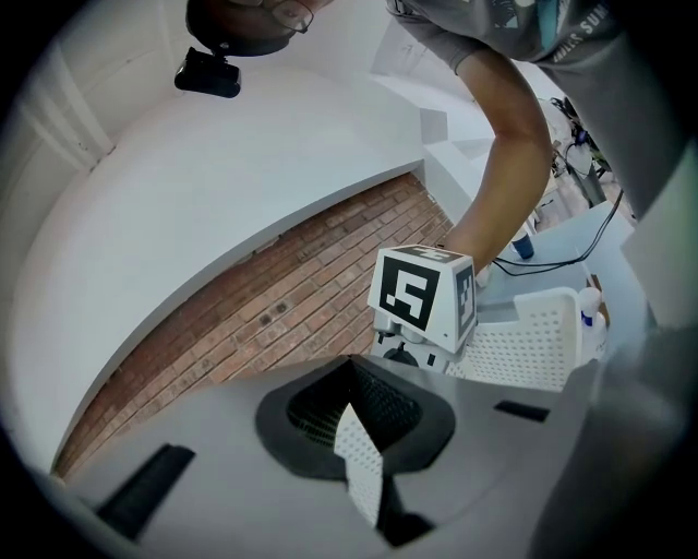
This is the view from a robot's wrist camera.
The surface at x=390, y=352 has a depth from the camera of 18 centimeters.
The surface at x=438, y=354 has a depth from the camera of 14 centimeters.
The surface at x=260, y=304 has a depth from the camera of 55 centimeters.
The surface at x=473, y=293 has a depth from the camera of 13 centimeters.
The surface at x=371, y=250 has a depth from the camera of 72 centimeters.
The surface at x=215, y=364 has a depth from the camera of 45 centimeters.
